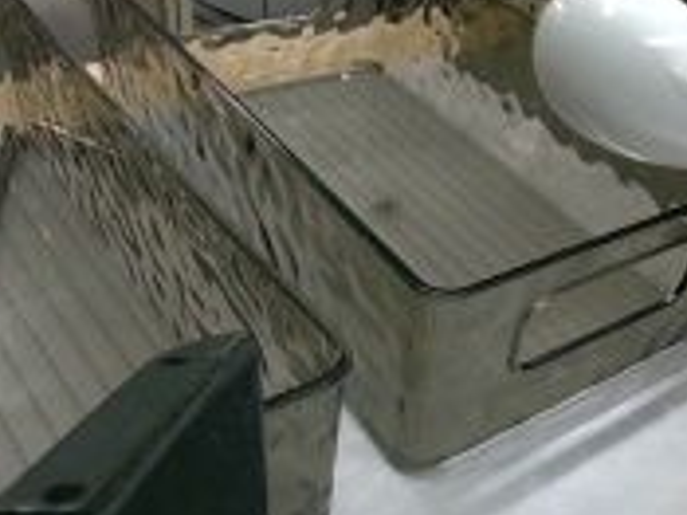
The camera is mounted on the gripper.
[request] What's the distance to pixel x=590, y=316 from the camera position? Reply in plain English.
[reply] From where the picture was taken, pixel x=590, y=316 is about 13.0 in away.
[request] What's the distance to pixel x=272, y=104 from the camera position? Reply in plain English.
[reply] From where the picture was taken, pixel x=272, y=104 is about 17.9 in away.
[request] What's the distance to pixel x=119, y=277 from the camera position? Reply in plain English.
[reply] From where the picture was taken, pixel x=119, y=277 is about 13.3 in away.
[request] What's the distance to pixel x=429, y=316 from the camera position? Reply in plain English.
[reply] From where the picture was taken, pixel x=429, y=316 is about 8.9 in away.
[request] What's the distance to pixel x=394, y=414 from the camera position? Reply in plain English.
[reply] From where the picture was taken, pixel x=394, y=414 is about 10.2 in away.
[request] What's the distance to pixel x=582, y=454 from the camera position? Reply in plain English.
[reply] From where the picture was taken, pixel x=582, y=454 is about 10.9 in away.
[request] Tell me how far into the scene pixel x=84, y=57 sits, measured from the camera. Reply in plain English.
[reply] The z-distance from the camera to pixel x=84, y=57 is 16.8 in.
